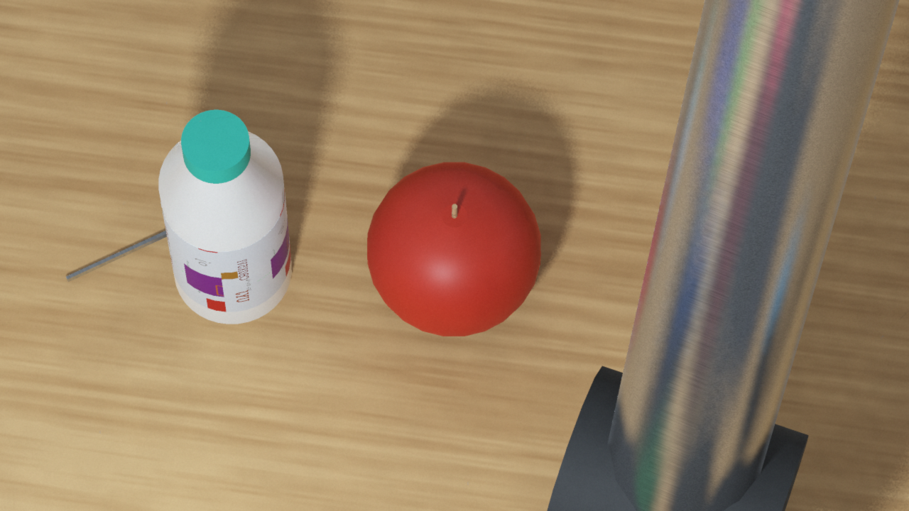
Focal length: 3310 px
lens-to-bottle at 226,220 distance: 1.47 m
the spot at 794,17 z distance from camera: 1.10 m
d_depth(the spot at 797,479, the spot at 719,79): 0.39 m
